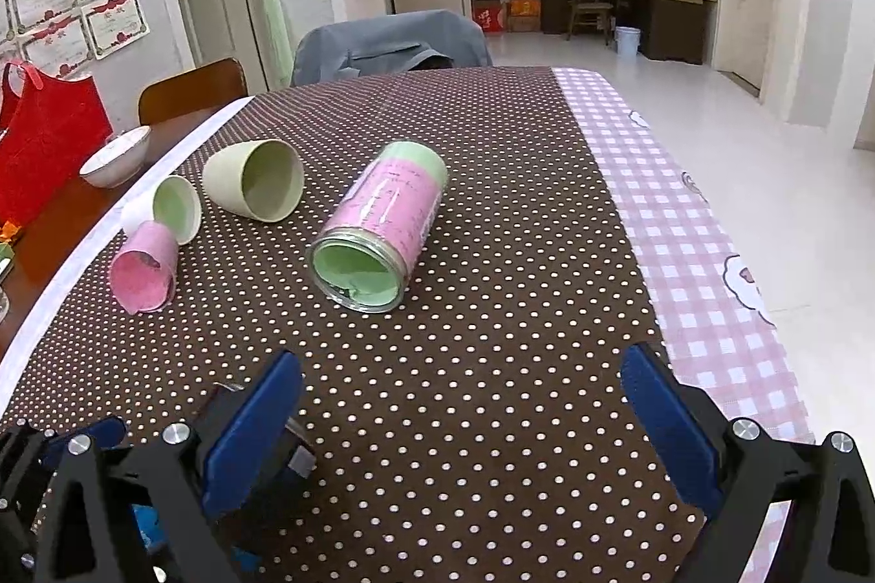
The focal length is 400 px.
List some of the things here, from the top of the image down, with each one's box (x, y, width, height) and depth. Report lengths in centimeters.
gray jacket: [292, 10, 201, 76], 89.5 cm
cardboard box: [507, 16, 34, 16], 417.0 cm
white bucket: [616, 26, 25, 33], 315.0 cm
brown wooden chair: [138, 58, 110, 67], 86.5 cm
light green cup: [202, 139, 102, 83], 36.4 cm
light green cup: [121, 175, 81, 71], 34.9 cm
pink cup: [109, 220, 69, 94], 28.9 cm

